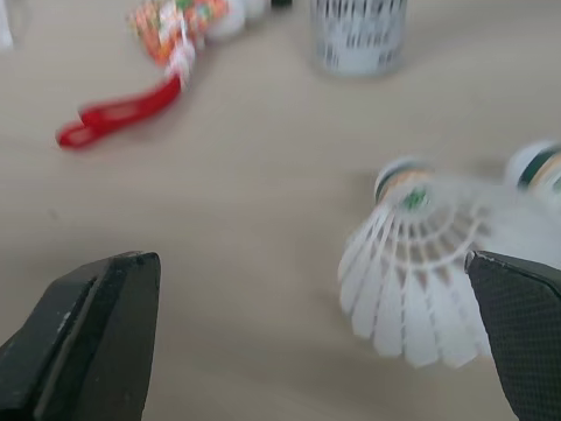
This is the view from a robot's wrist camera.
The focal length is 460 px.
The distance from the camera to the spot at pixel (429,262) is 16.2 cm.
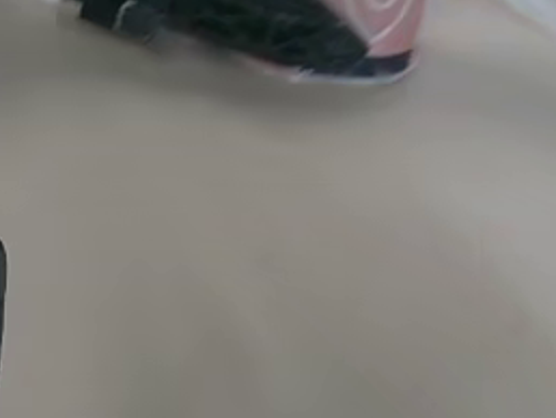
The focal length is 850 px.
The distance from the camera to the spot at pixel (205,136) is 26.6 cm.
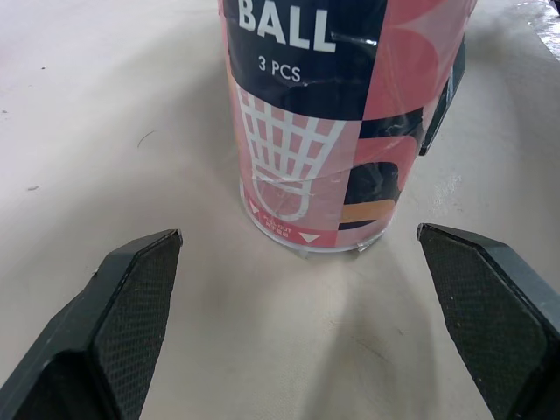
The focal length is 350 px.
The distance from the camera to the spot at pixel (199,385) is 8.6 cm.
